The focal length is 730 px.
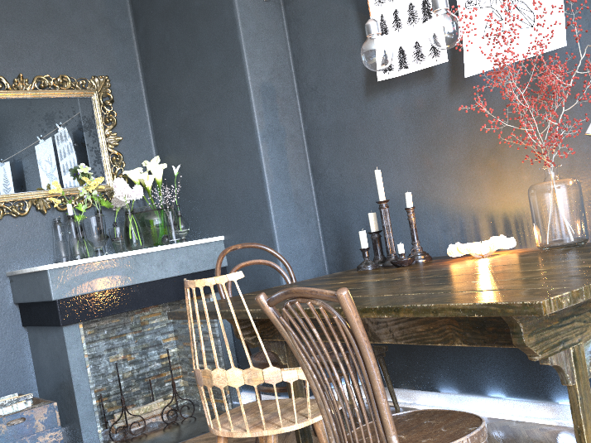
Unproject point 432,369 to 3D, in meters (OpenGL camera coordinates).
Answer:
(0.64, -0.70, -3.40)

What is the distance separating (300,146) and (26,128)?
60.2 inches

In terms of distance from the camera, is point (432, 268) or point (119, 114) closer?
point (432, 268)

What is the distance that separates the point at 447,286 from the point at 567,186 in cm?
75

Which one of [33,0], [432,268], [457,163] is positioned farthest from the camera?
[33,0]

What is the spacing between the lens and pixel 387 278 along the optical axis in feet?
8.21

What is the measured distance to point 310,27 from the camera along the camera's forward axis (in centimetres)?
377

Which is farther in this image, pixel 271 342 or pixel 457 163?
pixel 457 163

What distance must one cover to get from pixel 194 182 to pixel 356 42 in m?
1.33

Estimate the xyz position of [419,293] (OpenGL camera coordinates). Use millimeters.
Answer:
(326, -190, -1917)

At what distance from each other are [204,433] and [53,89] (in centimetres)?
212

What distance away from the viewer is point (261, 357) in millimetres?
3031

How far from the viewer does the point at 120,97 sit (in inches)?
178

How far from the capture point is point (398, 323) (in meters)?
2.11

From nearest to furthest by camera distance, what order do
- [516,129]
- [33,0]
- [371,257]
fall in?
[516,129] → [371,257] → [33,0]

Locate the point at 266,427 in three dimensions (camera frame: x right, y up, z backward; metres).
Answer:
(-0.09, -0.61, -2.16)

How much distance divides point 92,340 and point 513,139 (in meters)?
2.60

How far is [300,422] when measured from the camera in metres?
2.18

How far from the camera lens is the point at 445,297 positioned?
174 cm

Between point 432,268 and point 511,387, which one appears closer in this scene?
point 432,268

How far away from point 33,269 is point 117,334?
2.65 feet

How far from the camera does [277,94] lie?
385cm

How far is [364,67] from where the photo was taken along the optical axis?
3505mm
